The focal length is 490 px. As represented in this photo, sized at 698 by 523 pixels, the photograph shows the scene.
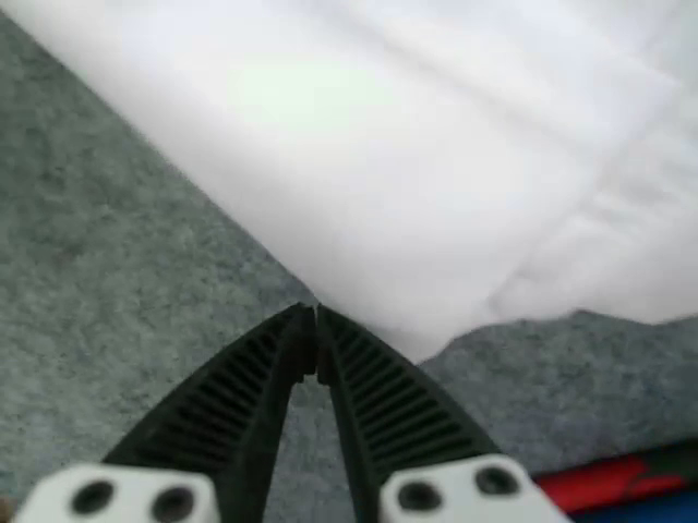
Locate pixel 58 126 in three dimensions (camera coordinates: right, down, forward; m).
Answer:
(-0.069, -0.032, 0.121)

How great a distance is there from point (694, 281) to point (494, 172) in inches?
2.36

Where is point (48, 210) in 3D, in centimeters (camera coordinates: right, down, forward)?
(-7.9, -1.2, 13.3)

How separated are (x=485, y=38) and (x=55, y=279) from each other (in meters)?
0.131

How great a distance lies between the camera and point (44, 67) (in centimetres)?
11.3

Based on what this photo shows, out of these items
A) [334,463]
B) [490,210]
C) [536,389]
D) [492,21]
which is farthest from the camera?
[334,463]

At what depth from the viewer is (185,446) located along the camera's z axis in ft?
0.282

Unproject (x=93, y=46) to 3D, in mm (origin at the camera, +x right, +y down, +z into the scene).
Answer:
(-54, -46, 108)

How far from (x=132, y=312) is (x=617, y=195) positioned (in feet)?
0.440

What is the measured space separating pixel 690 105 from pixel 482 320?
0.226 ft

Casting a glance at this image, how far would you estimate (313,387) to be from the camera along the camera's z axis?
0.156 meters

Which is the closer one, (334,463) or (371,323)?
(371,323)

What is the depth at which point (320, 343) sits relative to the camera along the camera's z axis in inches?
4.93

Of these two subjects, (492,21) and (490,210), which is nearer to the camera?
(492,21)

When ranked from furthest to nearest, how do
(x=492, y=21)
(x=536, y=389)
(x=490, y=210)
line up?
1. (x=536, y=389)
2. (x=490, y=210)
3. (x=492, y=21)

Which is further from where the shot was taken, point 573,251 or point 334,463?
point 334,463

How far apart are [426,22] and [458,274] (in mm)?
61

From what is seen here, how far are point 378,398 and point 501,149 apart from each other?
61 millimetres

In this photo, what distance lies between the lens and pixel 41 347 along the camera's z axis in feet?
0.526

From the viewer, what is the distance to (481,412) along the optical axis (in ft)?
0.507

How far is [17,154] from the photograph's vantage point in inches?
4.93

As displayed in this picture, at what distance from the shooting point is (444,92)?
0.348 ft

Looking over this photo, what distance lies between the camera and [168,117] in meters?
0.115
